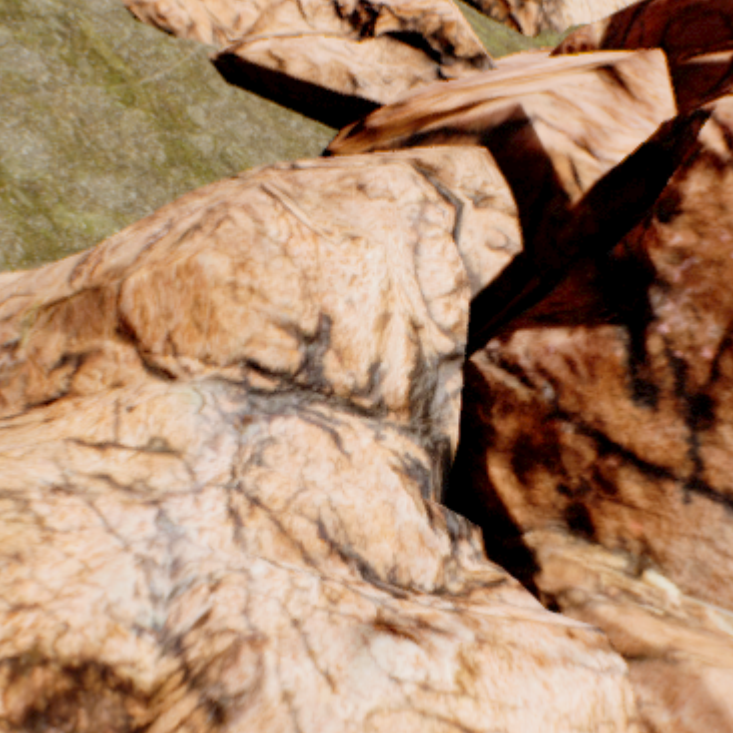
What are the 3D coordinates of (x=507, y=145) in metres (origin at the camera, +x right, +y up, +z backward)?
(2.17, 3.33, -9.95)

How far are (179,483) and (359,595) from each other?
67.7 inches

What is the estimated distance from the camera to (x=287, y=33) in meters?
13.8

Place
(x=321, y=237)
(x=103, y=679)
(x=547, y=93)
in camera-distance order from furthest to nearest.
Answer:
1. (x=547, y=93)
2. (x=321, y=237)
3. (x=103, y=679)

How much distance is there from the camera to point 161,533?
4.59 meters

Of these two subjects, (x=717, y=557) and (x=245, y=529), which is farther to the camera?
(x=717, y=557)

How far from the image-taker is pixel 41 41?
1124cm

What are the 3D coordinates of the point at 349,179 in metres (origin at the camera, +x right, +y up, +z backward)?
(-0.19, 2.29, -8.16)

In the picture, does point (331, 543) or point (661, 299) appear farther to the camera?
point (661, 299)

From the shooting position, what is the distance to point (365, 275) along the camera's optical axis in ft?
22.7

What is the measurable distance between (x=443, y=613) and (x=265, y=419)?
241cm

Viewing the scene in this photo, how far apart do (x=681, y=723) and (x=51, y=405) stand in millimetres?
6058

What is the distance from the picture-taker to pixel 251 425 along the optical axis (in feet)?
19.5

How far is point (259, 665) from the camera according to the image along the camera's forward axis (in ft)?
12.8

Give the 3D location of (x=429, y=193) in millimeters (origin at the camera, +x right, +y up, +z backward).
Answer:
(854, 2265, -8664)

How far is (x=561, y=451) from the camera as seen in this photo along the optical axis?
250 inches

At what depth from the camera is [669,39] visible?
12.7 metres

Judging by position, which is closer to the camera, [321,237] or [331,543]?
[331,543]

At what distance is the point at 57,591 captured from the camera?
3.82 m

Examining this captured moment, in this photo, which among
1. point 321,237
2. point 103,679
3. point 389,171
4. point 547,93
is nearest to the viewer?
point 103,679

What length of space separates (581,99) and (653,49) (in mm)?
3746

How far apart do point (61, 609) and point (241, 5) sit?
13.3m

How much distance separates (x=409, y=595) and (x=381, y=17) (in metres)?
12.9
